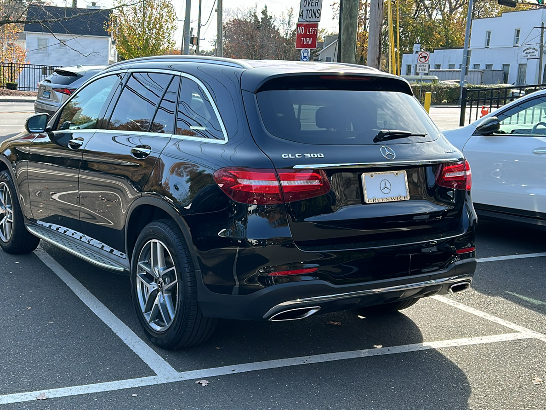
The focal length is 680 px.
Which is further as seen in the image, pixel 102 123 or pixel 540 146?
pixel 540 146

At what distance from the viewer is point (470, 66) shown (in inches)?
2615

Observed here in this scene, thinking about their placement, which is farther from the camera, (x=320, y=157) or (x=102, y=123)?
(x=102, y=123)

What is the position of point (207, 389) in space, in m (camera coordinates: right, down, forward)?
(-0.35, 0.99, 3.65)

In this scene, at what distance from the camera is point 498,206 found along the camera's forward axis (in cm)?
724

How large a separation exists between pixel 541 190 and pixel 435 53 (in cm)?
6530

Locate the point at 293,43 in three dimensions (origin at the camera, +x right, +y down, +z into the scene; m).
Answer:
(2.05, -15.99, 67.39)

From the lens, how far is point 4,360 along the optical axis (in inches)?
152

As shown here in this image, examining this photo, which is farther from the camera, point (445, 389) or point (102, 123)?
point (102, 123)

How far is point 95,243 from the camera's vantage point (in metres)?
4.90

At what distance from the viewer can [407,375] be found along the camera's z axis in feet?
12.9

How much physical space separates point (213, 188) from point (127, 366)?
116 cm

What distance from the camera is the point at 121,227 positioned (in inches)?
177

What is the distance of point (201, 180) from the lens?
376 cm

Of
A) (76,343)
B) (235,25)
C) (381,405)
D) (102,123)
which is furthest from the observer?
(235,25)

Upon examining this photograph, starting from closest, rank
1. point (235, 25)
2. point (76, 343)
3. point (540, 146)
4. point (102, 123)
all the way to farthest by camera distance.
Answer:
point (76, 343) → point (102, 123) → point (540, 146) → point (235, 25)

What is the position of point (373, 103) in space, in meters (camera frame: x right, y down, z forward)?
(0.62, -0.62, 4.21)

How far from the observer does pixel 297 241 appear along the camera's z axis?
360cm

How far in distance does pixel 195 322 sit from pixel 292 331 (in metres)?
0.96

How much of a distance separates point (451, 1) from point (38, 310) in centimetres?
7686

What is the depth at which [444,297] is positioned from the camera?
18.3 feet

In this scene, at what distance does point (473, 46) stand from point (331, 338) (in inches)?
2592

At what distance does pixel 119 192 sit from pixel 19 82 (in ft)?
167
